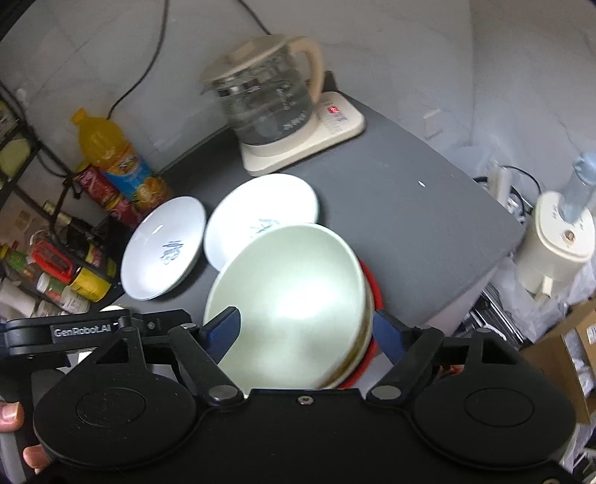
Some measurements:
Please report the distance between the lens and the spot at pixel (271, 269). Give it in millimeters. It's 252 millimeters away.
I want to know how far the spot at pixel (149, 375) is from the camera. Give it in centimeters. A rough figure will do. 6 centimeters from the camera.
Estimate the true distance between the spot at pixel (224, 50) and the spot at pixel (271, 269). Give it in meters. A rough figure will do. They're about 0.45 meters apart.
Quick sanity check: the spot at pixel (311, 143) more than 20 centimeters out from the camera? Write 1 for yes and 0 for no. 1
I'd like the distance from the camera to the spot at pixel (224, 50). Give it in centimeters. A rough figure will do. It's 42 centimeters away.
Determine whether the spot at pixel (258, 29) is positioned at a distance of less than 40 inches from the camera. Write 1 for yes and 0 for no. 1
